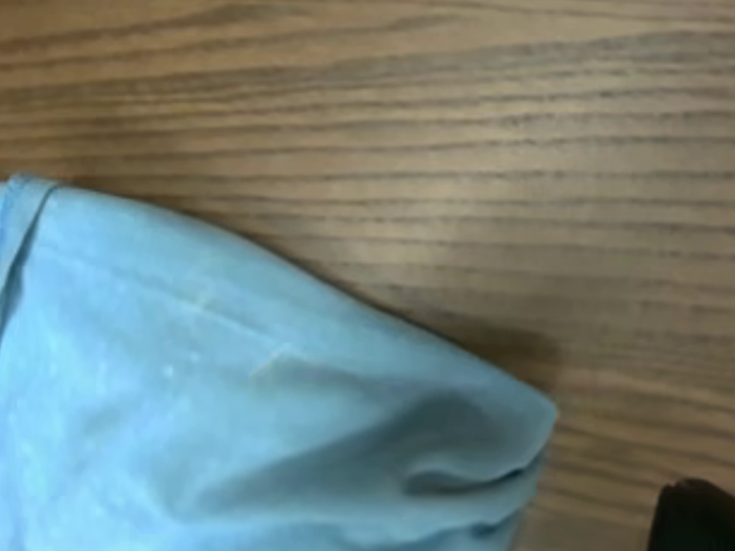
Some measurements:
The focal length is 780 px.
Q1. 0.43 m — is the spot at [520, 367] closer than that to the camera? Reply YES or NO.
A1. YES

Q2. Work out how far the spot at [717, 149] is from the camera's viewpoint. Report lengths in meters.
A2. 0.267

Q3. Please tell me the depth of the spot at [503, 202] as seen from the camera. Report lengths in meters.
A3. 0.280

Q4. From the camera, how far is the spot at [685, 391] (meters)?
A4. 0.274

Q5. Along the viewing direction, how far away is the spot at [51, 34] (meters)?
A5. 0.307

Q6. how far between the spot at [166, 77] and the spot at [51, 34]
Report lengths in meters.
A6. 0.055

Q7. Depth of the spot at [326, 341] from the viewer (meters)?
A7. 0.275

